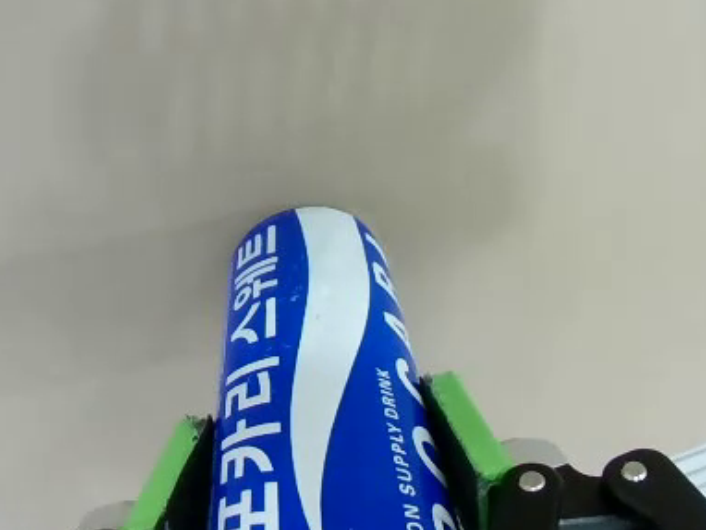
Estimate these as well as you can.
### Guess how far pixel (625,331) is from the lens. Answer in cm.
25.2 cm.

### Tell me how far into the scene pixel (379,19) sits, measured from the camera. Answer in cm.
17.4 cm.

### Depth reading at pixel (442,50) in cm?
18.2 cm.

### What distance separates pixel (63,442) from the camera in cm?
24.4 cm.

